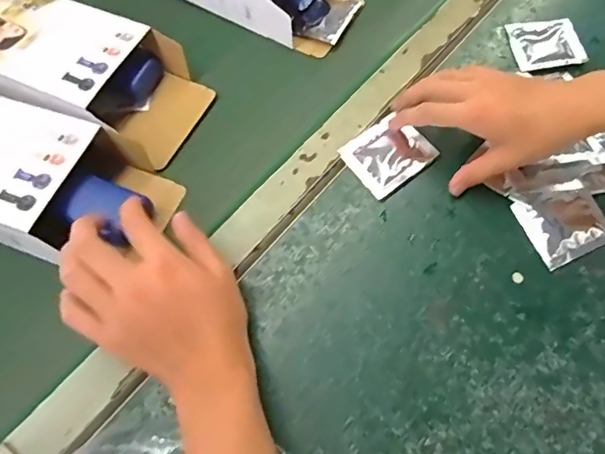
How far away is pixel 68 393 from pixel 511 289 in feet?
1.104

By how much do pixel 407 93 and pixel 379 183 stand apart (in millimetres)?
86

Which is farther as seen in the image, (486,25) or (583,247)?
(486,25)

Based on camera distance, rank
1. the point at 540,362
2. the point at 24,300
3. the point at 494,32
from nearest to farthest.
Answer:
the point at 540,362, the point at 494,32, the point at 24,300

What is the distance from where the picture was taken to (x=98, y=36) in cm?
46.4

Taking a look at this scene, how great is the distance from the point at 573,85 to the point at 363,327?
0.245 meters

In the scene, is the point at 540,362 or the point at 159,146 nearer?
the point at 540,362

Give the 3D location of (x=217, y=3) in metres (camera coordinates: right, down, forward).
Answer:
(-0.087, -0.236, 0.511)

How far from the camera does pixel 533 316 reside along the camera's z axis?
36.5cm

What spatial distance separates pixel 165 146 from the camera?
1.544ft

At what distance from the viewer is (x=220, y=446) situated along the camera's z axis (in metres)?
0.333

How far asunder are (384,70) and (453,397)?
0.303 metres

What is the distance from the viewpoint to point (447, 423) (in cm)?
35.1

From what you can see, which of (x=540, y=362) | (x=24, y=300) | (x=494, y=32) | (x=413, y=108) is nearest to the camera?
(x=540, y=362)

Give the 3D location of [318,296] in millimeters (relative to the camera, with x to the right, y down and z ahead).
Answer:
(15, 53, 397)

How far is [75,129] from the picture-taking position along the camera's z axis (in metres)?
0.433

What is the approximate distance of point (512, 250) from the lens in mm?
383

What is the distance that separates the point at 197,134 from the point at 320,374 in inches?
16.19

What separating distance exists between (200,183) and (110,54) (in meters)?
0.252

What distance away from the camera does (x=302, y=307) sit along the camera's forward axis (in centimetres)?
39.6

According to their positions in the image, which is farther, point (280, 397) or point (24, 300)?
point (24, 300)

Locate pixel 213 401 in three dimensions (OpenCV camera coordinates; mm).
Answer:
(-52, 109, 344)

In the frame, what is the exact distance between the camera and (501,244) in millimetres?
386
